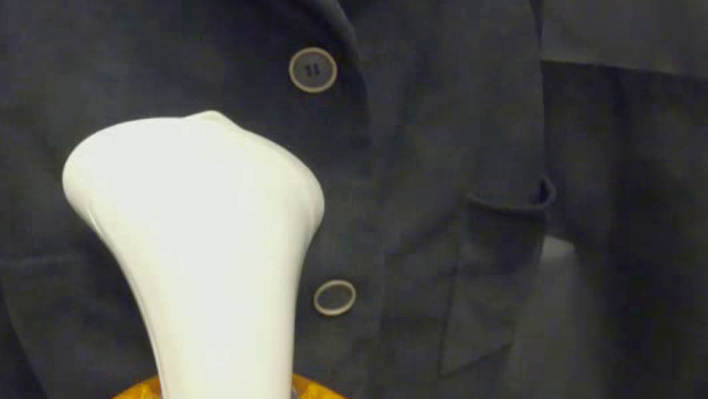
The jacket @ (119, 55) lies at roughly 15 cm from the camera.
The spot at pixel (352, 10) is at a depth of 19 cm.
In the depth comparison of the steamer @ (200, 255) and the spot at pixel (84, 347), the closer one is the steamer @ (200, 255).
In this image, the depth of the spot at pixel (266, 14) is roughly 17 cm.
The spot at pixel (408, 52) has a depth from the camera of 21 cm.
Compared with the spot at pixel (82, 364), the spot at pixel (562, 168) is farther from the lens by 64 cm.
The camera sees the spot at pixel (483, 224) at a depth of 25 cm.
